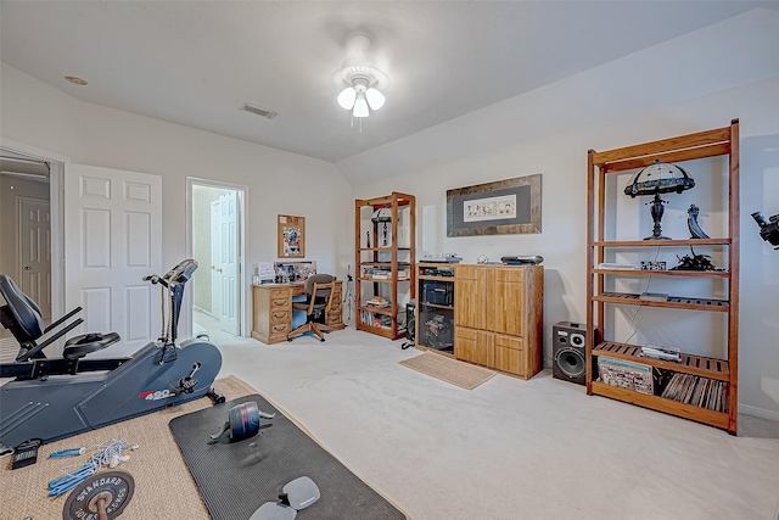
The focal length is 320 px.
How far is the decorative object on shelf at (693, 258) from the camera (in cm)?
243.6
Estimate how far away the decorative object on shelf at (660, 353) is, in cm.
248.8
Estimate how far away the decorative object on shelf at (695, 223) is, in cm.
240.4
